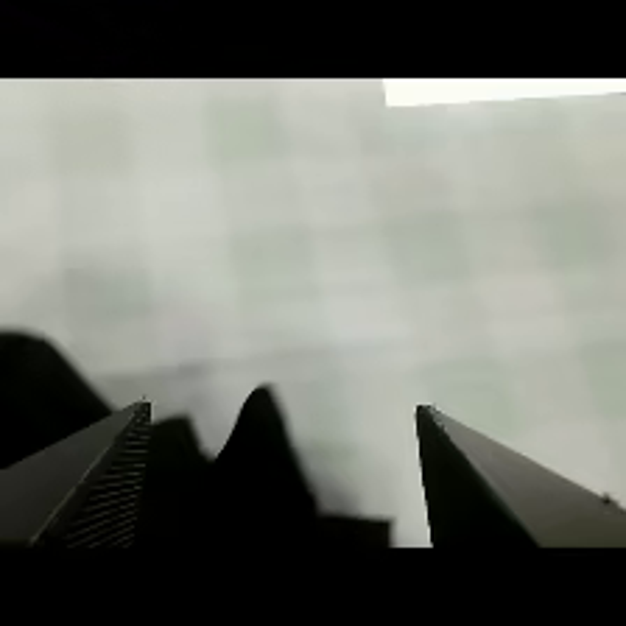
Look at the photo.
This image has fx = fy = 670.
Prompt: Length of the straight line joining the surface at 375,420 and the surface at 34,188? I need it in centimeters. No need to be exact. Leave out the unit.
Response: 19

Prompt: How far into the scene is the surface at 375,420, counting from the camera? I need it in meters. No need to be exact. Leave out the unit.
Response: 0.29

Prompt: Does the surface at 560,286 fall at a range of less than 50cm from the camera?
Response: yep

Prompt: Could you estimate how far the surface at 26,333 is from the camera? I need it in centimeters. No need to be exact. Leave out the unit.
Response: 29

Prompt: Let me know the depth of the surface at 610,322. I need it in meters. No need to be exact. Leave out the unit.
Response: 0.31

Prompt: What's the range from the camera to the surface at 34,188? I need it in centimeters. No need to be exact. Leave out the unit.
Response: 31

